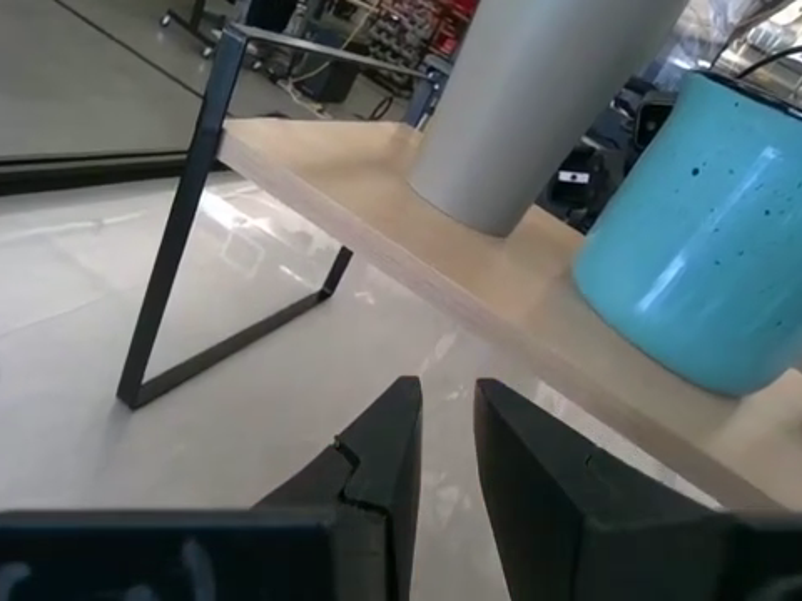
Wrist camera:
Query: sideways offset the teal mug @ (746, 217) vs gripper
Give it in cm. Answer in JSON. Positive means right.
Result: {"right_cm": 11.2}
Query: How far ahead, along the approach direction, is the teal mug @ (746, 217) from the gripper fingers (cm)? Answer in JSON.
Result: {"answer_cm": 9.4}
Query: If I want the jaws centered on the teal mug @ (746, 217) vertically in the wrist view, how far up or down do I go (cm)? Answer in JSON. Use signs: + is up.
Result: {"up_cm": 2.0}
